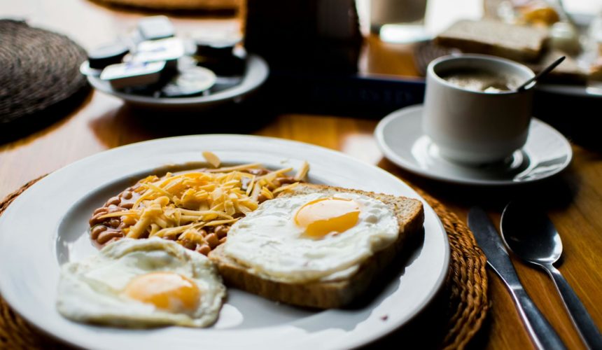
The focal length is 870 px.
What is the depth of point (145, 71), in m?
0.667
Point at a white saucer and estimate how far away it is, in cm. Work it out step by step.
Pixel: (435, 166)
Endpoints: (377, 141), (568, 164)
Span in the image = √((568 - 377)² + (164 - 141)²) = 192 px
True span ≈ 14.4 cm
Distance from the camera = focal length · true span / span in the image = 870 · 14.4 / 192 = 65.2 cm
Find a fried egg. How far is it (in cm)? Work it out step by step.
Pixel: (311, 236)
Endpoints: (223, 248), (397, 223)
Span in the image = √((397 - 223)² + (248 - 223)²) = 176 px
True span ≈ 10.2 cm
Distance from the camera = focal length · true span / span in the image = 870 · 10.2 / 176 = 50.4 cm
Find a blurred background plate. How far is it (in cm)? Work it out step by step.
Pixel: (196, 102)
Endpoints: (95, 88), (266, 78)
Span in the image = √((266 - 95)² + (88 - 78)²) = 171 px
True span ≈ 13.5 cm
Distance from the camera = focal length · true span / span in the image = 870 · 13.5 / 171 = 68.7 cm
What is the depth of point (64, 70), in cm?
73.8
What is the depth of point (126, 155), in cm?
59.8
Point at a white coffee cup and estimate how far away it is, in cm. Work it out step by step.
Pixel: (476, 110)
Endpoints: (427, 84), (526, 137)
Span in the image = √((526 - 427)² + (137 - 84)²) = 112 px
True span ≈ 8.0 cm
Distance from the camera = focal length · true span / span in the image = 870 · 8.0 / 112 = 62.1 cm
